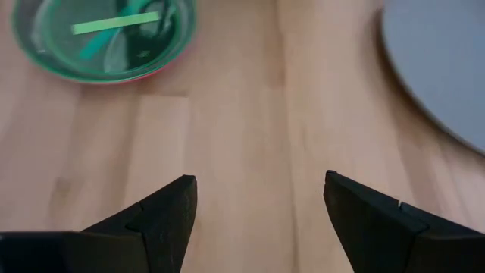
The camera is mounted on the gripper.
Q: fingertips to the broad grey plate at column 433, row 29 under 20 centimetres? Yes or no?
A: no
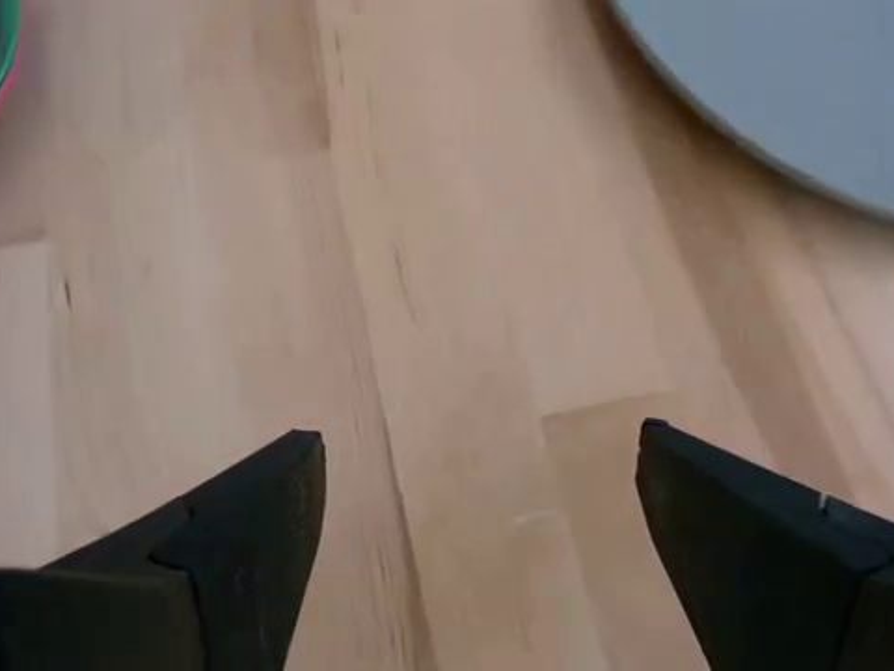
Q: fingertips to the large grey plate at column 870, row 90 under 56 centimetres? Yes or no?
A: yes
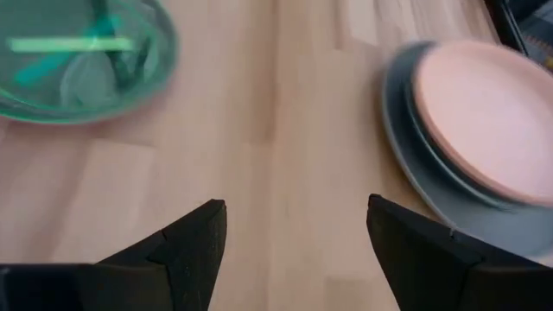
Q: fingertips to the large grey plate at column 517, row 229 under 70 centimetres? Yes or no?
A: yes
